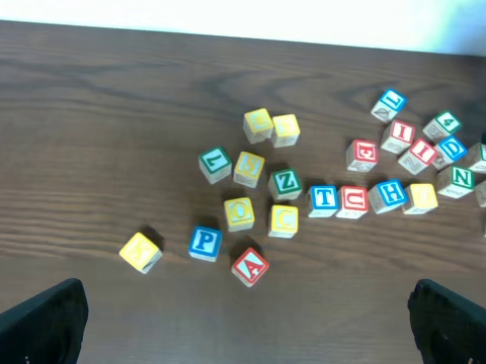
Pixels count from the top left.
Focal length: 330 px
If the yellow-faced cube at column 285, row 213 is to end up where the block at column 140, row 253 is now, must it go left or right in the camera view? left
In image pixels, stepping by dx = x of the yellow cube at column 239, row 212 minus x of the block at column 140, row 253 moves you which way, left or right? right
